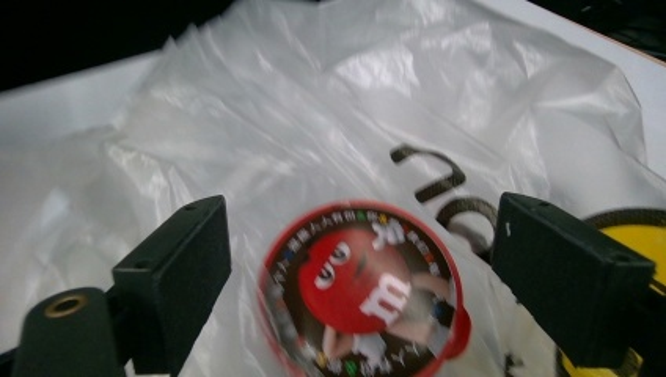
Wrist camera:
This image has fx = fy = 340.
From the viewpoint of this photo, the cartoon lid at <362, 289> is 0.106 m away.
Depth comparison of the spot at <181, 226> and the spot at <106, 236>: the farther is the spot at <106, 236>.
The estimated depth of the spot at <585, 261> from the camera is 0.065 m.
